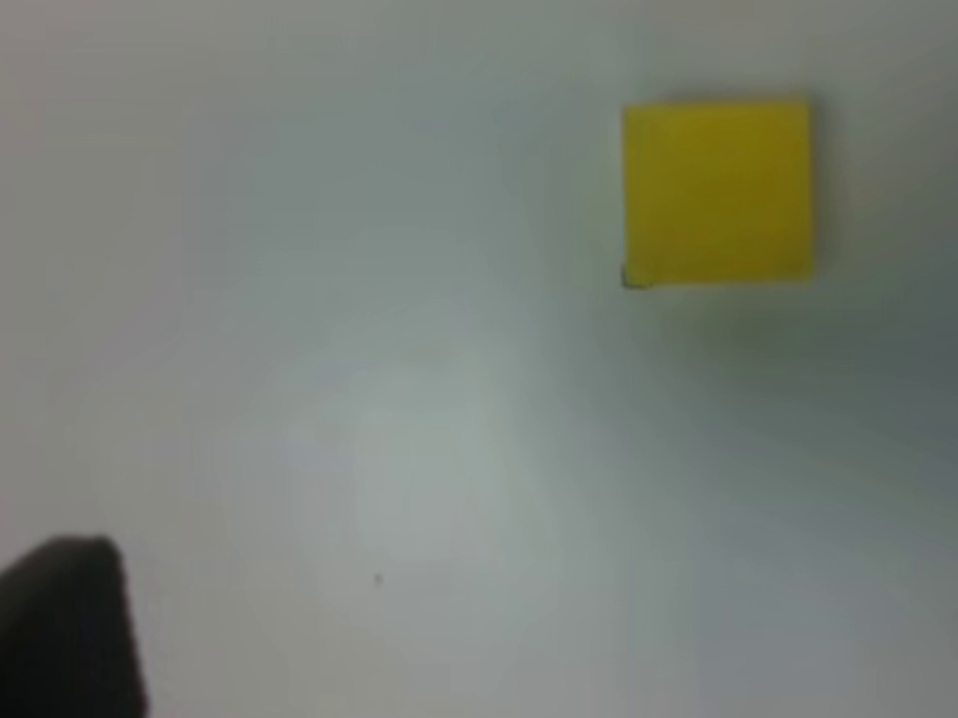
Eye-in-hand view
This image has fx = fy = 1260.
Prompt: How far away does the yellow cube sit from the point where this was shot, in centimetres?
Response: 27.3

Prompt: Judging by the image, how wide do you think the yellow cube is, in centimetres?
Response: 4.1

